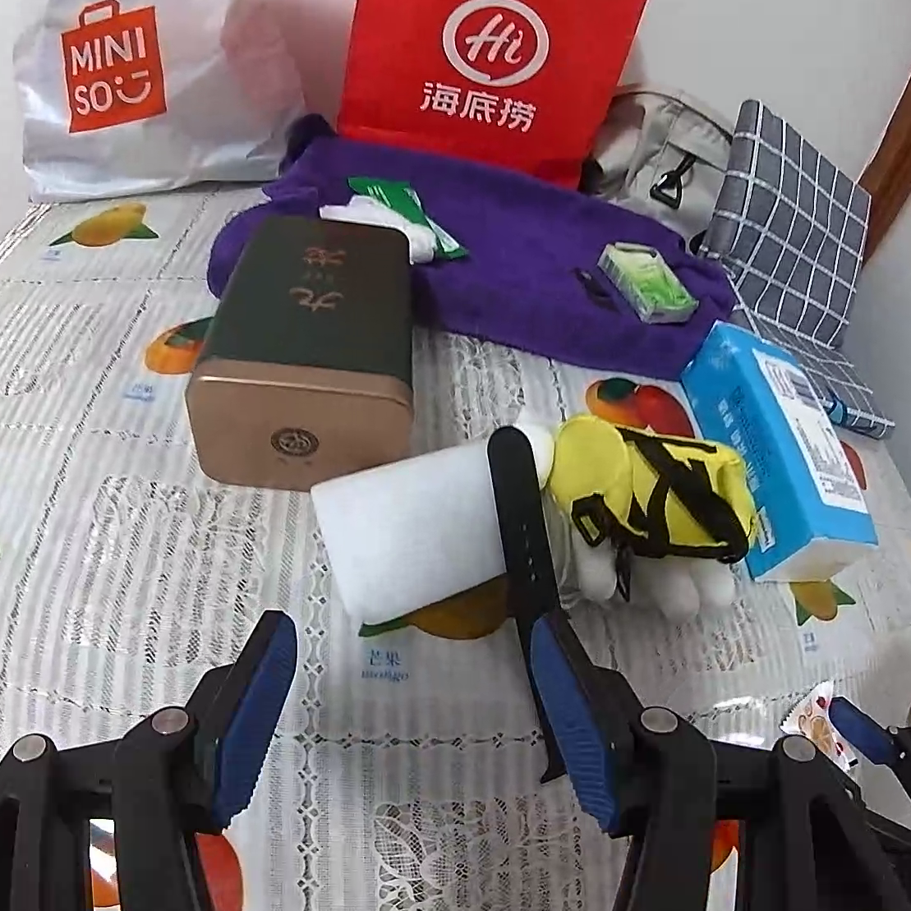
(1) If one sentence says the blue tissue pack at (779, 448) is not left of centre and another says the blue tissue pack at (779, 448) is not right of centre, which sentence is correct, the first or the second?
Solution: the first
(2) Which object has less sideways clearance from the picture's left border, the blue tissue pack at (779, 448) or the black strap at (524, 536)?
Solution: the black strap
